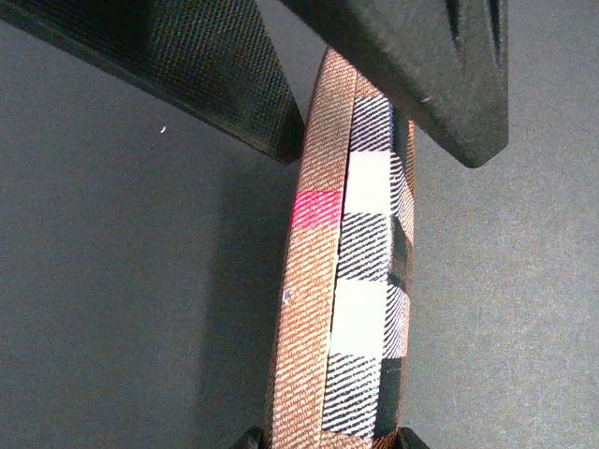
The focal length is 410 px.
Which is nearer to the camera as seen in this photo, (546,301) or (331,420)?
(331,420)

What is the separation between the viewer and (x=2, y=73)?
0.19 metres

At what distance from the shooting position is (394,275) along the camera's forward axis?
91 mm

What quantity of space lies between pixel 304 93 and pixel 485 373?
0.13m

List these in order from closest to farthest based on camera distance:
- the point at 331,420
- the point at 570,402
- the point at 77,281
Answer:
1. the point at 331,420
2. the point at 570,402
3. the point at 77,281

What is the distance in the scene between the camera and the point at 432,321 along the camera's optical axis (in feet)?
0.48

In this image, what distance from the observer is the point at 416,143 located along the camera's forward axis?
0.553ft

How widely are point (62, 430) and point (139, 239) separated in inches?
2.83

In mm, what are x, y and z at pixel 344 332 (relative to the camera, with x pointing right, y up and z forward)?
(9, -23, 86)

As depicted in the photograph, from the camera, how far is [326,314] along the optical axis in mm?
87

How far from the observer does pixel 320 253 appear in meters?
0.09

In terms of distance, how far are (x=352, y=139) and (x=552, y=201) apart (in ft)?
0.35

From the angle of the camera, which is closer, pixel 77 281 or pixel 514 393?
pixel 514 393

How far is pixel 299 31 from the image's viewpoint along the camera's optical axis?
187mm

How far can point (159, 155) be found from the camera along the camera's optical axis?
17.6 centimetres

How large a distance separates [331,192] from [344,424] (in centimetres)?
5.0

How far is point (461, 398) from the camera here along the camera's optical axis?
14.0cm

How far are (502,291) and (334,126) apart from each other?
0.319ft

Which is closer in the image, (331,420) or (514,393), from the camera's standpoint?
(331,420)

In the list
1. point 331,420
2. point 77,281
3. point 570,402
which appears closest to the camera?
point 331,420

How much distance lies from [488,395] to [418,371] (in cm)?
2.6

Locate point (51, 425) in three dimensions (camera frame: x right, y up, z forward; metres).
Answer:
(-0.088, -0.071, 0.150)

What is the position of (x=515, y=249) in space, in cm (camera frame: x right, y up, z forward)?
(8.3, -1.0, 15.3)
